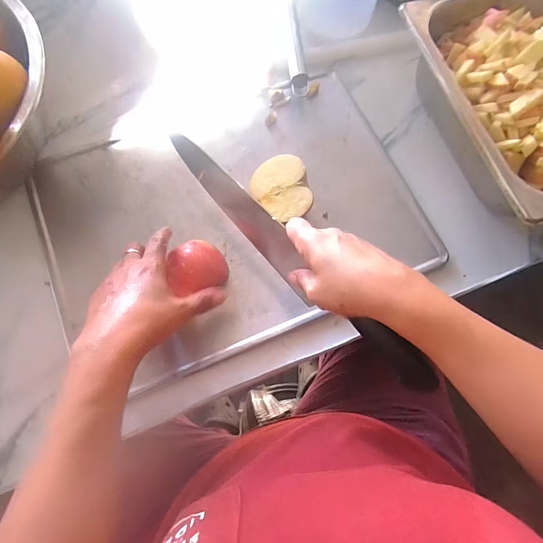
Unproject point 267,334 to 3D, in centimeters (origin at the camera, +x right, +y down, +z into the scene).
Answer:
(-0.5, 7.2, 40.5)

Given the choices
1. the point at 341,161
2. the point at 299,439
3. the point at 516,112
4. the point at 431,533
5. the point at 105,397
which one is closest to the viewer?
the point at 431,533

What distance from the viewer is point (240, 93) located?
0.511 meters

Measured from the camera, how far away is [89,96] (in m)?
0.511

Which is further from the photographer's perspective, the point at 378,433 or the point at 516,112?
the point at 516,112

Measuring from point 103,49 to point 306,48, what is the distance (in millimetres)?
314

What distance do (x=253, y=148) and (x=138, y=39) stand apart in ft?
0.978

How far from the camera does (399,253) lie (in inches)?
17.29

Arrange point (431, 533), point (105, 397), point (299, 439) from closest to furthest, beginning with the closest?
1. point (431, 533)
2. point (105, 397)
3. point (299, 439)

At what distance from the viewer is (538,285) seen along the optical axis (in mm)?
1357

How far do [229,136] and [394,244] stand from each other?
270 mm

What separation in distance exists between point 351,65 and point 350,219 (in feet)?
0.847

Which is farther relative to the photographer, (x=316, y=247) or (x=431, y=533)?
(x=316, y=247)

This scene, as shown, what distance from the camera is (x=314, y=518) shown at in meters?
0.204

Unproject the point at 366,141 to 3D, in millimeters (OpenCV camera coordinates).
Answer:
(132, -180, 487)

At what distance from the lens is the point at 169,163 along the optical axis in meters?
0.466

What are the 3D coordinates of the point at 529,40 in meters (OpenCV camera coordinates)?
(0.299, -0.268, 0.409)

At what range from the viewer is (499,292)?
1436mm

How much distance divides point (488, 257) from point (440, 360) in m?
0.250

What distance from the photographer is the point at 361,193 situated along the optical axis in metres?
0.463

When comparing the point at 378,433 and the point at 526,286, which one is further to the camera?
the point at 526,286

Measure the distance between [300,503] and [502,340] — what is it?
0.574 feet

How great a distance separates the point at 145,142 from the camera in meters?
0.474
